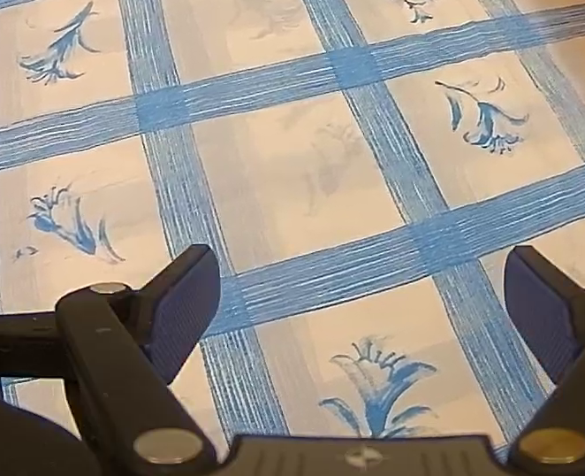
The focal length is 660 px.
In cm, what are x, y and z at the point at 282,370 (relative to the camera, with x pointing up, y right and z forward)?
(-6.0, -0.5, 29.4)

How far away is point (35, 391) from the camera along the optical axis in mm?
273

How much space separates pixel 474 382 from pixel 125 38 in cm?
27.3

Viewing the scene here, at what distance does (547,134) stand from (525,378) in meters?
0.145

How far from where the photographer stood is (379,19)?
38.8cm

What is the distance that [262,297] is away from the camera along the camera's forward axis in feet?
1.012

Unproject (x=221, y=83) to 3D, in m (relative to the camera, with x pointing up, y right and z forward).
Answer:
(0.085, -0.041, 0.361)

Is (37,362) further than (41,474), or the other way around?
(37,362)

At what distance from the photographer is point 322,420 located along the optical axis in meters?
0.284

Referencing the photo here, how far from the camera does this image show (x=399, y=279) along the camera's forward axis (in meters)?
0.315

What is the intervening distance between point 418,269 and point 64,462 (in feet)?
0.879

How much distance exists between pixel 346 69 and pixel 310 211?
0.313ft

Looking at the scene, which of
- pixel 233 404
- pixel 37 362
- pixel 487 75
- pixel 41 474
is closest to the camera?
pixel 41 474

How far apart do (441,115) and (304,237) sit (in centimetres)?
10.8

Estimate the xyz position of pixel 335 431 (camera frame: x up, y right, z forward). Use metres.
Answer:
(-0.086, 0.017, 0.283)

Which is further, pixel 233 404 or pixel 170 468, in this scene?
pixel 233 404

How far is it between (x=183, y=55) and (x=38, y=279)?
155 mm

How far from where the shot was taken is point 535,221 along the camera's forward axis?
1.081 ft

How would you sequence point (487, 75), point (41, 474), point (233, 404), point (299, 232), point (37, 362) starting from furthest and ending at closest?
point (487, 75), point (299, 232), point (233, 404), point (37, 362), point (41, 474)

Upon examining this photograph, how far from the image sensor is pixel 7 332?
0.316 feet

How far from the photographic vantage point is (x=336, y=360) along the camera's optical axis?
29.6 centimetres

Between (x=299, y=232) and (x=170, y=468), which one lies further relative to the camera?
(x=299, y=232)

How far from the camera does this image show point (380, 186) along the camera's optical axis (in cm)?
33.7
